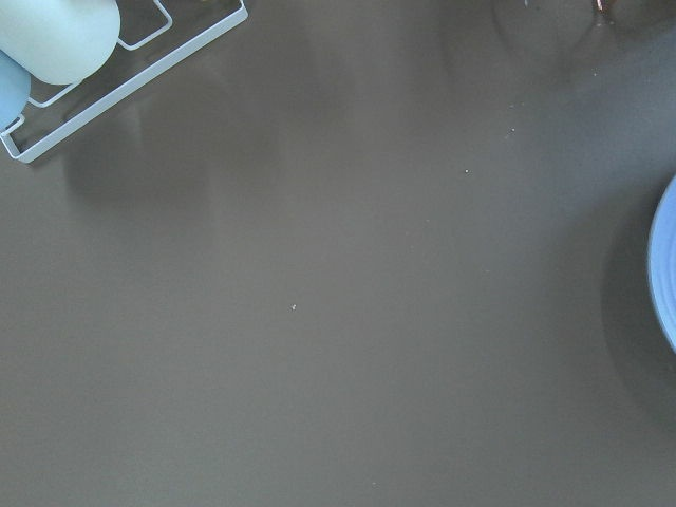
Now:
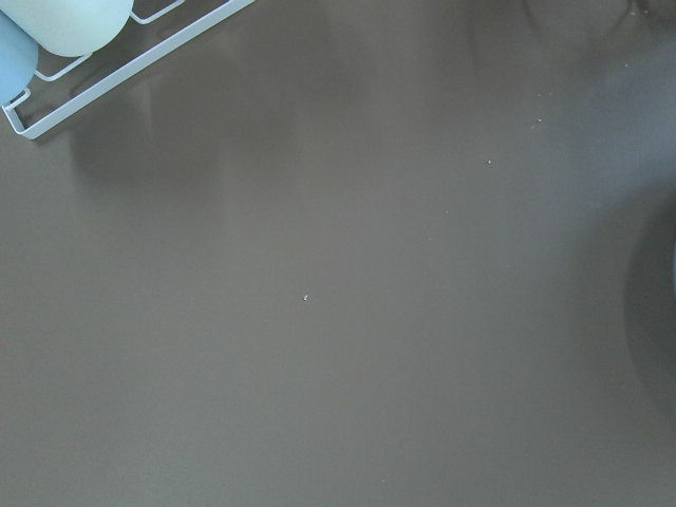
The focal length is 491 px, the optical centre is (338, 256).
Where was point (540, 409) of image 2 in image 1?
[524, 408]
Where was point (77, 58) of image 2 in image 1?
[68, 85]
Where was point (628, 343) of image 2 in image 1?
[607, 342]
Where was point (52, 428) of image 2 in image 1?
[51, 442]
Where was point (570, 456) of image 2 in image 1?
[555, 454]
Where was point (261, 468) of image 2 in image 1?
[255, 475]
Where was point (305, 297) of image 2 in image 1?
[293, 306]
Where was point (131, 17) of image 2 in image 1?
[119, 44]
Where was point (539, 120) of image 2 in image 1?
[512, 130]
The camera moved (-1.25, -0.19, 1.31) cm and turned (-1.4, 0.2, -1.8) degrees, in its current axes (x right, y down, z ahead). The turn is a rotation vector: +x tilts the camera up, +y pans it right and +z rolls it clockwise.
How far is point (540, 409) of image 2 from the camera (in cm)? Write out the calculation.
In image 1: (524, 408)
Lens distortion: small
With the camera's turn undone = (524, 408) rotated by (1.4, -0.2, 1.8) degrees = (516, 400)
Shift in x = 516 - 540 = -24 px
Pixels from centre = 516 - 338 = 178 px
Depth = (focal length × move right - pixels from centre × move ahead) / shift = (491 × (-1.25) - 178 × 1.31) / (-24) = (-613.75 - 233.18) / (-24) = -846.93 / (-24) = 35.3 cm
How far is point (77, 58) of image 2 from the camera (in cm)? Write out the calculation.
In image 1: (68, 85)
Lens distortion: small
With the camera's turn undone = (68, 85) rotated by (1.4, -0.2, 1.8) degrees = (69, 63)
Shift in x = 69 - 77 = -8 px, too small to triangulate
Depth by eye ≈ 39.4 cm
